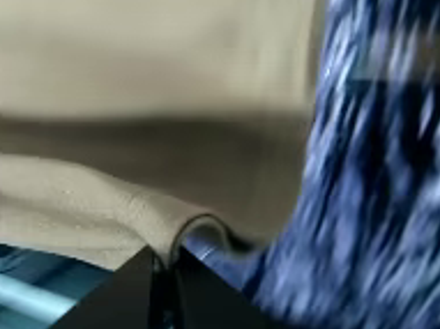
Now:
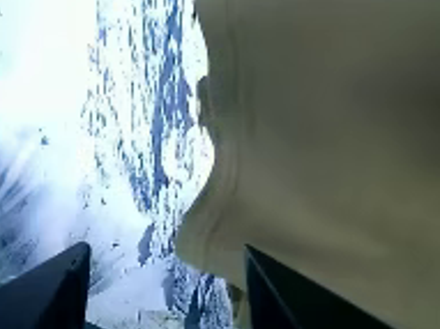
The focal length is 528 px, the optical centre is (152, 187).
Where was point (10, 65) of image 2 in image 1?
out of view
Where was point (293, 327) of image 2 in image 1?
on the gripper
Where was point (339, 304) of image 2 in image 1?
on the gripper
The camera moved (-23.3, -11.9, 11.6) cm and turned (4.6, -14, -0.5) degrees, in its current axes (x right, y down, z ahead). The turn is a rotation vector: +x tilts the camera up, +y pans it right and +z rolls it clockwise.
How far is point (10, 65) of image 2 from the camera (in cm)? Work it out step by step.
Match in image 1: out of view, so can't triangulate
Depth: about 42.3 cm
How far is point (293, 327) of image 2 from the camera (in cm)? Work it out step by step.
Match in image 1: it moves with the camera, so can't triangulate
Depth: about 14.8 cm
